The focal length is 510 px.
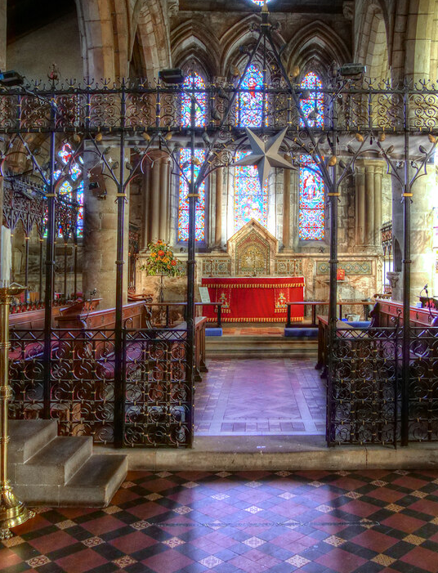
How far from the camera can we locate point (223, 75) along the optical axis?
13.9 metres

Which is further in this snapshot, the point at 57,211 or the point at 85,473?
the point at 57,211

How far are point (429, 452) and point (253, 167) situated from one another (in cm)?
1140

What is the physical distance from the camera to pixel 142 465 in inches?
166

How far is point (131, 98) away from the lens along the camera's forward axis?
5.11 meters

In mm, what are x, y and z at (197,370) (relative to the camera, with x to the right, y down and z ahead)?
(-312, 1213, 7372)

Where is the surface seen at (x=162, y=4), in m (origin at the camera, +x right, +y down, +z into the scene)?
(-1.42, -7.03, 12.60)

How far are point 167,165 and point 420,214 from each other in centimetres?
742

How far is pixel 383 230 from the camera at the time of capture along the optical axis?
13.2 meters

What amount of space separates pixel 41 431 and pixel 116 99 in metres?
6.20

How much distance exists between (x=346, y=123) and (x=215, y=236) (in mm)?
9913

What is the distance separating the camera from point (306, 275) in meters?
13.8

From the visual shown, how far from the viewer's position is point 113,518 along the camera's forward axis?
3377mm

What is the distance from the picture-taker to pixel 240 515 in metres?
3.43

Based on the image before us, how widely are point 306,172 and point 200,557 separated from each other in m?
13.0

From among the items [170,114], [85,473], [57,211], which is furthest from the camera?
[57,211]

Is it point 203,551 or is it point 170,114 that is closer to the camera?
point 203,551

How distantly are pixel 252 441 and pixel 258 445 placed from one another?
0.09 meters

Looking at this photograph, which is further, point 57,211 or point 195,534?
point 57,211

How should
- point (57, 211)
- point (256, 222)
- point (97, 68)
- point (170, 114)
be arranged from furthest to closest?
point (256, 222) > point (57, 211) > point (97, 68) > point (170, 114)

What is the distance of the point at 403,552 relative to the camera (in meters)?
2.94

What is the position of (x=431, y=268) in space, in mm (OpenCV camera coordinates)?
(3848, -326, 9201)

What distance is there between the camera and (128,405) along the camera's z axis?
14.2ft
